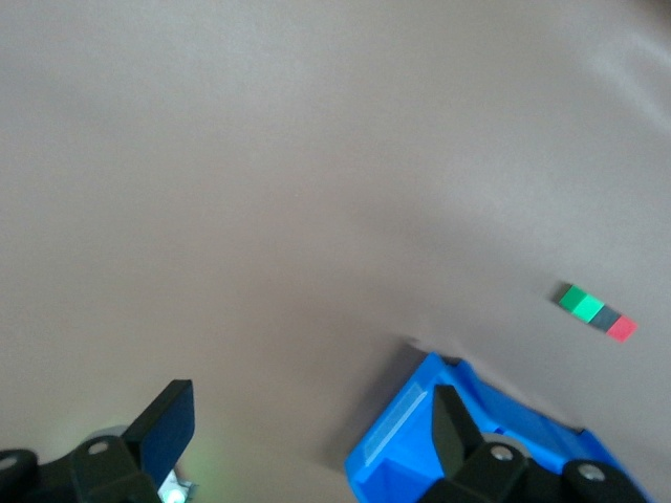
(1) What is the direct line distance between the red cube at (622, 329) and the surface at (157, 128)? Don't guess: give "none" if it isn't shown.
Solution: 69.1 cm
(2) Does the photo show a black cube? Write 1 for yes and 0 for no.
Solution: 1
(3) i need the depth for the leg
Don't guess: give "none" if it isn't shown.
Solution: none
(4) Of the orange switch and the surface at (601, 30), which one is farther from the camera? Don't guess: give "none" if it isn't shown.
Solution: none
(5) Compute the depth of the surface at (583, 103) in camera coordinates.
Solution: 50.9 cm
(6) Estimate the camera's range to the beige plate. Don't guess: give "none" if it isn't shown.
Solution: none
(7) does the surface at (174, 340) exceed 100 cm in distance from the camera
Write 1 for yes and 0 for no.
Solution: 0
